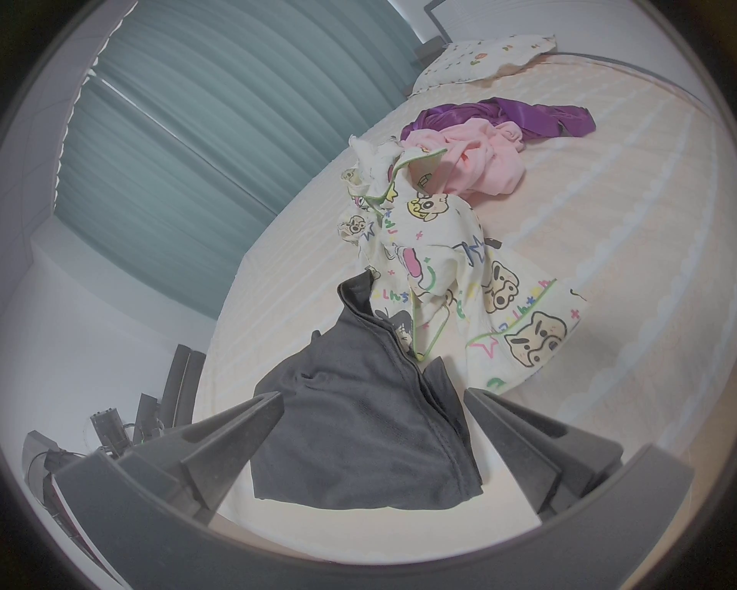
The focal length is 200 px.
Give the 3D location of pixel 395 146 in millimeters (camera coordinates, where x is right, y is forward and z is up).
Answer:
(33, 205, 179)

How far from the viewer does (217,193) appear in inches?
48.11

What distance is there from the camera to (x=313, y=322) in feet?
1.07

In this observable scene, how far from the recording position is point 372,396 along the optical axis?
0.583ft

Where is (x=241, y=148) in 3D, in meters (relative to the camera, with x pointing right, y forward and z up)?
(-0.894, 1.053, 1.038)

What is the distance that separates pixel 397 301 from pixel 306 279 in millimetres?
289

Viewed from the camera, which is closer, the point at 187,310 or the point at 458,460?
the point at 458,460

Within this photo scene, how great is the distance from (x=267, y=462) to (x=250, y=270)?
89.0cm

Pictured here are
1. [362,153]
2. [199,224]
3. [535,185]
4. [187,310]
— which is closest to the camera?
[535,185]

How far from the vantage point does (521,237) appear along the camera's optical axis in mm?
170

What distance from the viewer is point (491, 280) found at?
0.17 metres

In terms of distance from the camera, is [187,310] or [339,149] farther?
[187,310]

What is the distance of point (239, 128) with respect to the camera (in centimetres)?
95.5

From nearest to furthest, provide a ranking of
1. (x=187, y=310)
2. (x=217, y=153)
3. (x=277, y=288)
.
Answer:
1. (x=277, y=288)
2. (x=217, y=153)
3. (x=187, y=310)

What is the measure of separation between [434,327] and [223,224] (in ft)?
6.23

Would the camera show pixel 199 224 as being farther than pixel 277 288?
Yes

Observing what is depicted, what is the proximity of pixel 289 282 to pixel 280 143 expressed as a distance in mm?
1282

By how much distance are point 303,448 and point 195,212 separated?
1.95 meters

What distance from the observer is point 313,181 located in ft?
3.29

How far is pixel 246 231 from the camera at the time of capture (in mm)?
1514

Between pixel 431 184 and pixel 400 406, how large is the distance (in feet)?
0.77

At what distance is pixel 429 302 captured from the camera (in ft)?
0.61

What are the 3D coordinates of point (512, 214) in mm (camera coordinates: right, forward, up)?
(164, 186, 92)
